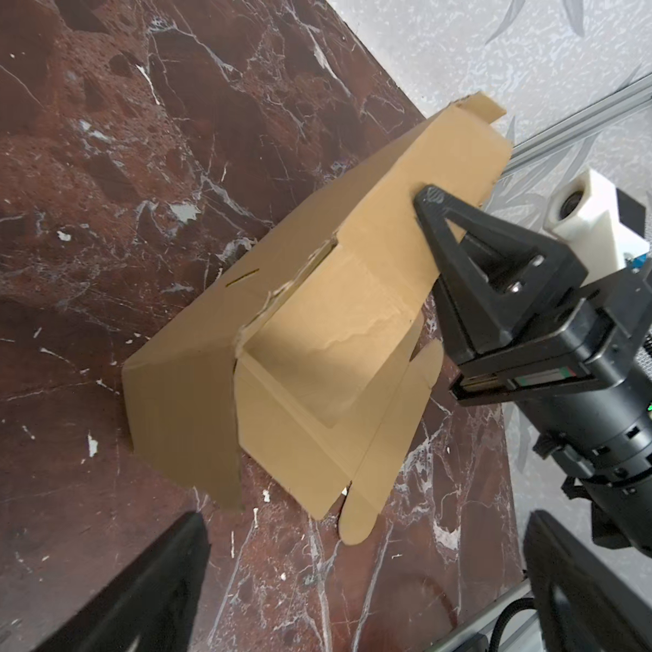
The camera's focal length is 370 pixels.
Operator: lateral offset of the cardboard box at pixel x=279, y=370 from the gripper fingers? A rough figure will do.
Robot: Left by 3 centimetres
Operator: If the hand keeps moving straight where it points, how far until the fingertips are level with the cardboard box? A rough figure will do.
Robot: 6 centimetres
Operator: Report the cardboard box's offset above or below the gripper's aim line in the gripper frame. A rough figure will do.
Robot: Up by 1 centimetre
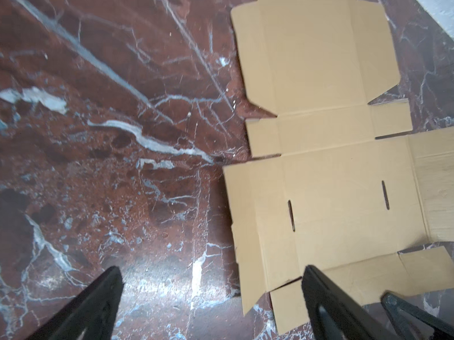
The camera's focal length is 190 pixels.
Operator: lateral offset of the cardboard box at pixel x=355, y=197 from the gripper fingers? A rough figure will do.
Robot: Right by 20 centimetres
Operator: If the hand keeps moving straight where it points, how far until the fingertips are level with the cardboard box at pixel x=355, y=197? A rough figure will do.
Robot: 16 centimetres
